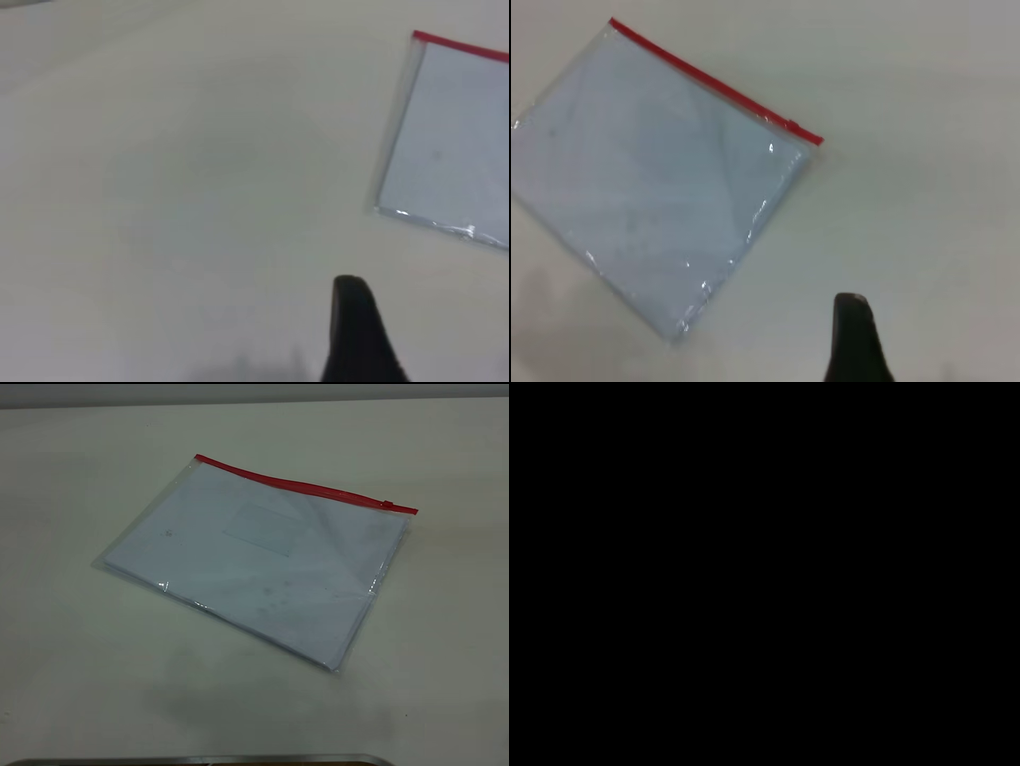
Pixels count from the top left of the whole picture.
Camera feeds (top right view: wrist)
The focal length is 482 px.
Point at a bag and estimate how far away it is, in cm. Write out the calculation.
Position in the image: (654, 199)
Edge pixels: (579, 258), (709, 75)
Size in the image = sqrt((709 - 579)^2 + (258 - 75)^2) = 224 px
Real size: about 23.7 cm
Distance from the camera = focal length * real size / size in the image = 482 * 23.7 / 224 = 51.0 cm
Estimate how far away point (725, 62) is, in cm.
54.2
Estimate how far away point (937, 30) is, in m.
0.51
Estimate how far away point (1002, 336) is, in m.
0.39
